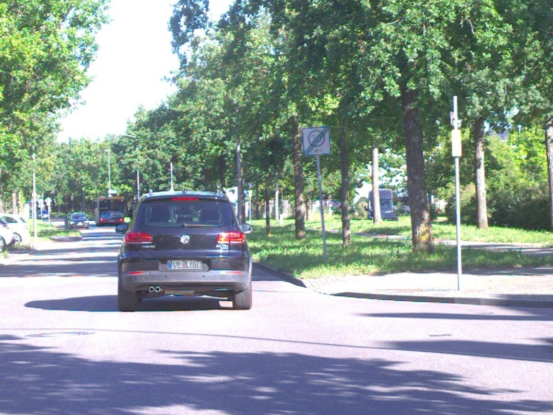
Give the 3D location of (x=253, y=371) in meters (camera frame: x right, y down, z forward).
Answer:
(-0.18, 1.35, 13.58)

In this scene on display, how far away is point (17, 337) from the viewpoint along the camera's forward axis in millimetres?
17889

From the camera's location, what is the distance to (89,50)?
166 ft

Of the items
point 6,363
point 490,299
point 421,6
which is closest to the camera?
point 6,363

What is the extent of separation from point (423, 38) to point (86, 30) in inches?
803

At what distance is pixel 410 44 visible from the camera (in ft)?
98.2

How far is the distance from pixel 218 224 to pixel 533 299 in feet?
16.2

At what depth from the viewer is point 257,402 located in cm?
1149

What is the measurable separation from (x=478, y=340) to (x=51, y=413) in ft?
20.3

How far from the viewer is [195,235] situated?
21.3m

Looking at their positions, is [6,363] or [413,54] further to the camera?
[413,54]

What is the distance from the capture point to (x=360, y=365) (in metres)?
14.1

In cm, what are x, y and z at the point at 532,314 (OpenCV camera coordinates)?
(320, 134, 2058)

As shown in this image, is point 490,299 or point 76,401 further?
point 490,299

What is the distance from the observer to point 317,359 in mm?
14634

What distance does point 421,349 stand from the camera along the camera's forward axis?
15.2 meters

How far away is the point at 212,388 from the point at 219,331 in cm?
551

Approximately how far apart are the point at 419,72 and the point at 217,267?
1170cm

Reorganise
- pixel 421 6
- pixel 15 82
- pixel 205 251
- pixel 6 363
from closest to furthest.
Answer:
1. pixel 6 363
2. pixel 205 251
3. pixel 421 6
4. pixel 15 82

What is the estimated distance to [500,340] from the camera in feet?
53.0

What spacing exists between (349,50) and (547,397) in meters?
21.8

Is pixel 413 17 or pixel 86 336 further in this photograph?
pixel 413 17

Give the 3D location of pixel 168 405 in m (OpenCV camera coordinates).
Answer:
(-0.75, 1.38, 11.47)
